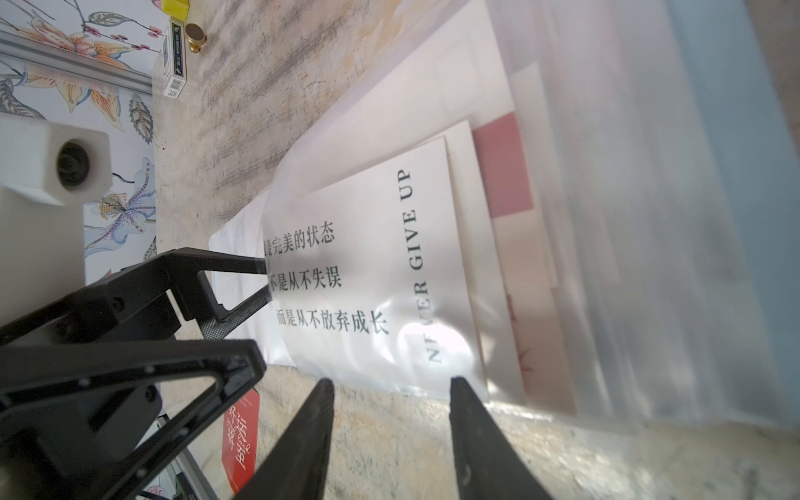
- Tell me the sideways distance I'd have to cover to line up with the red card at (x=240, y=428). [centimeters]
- Left by 17.7 cm
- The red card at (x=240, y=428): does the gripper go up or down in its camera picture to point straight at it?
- Down
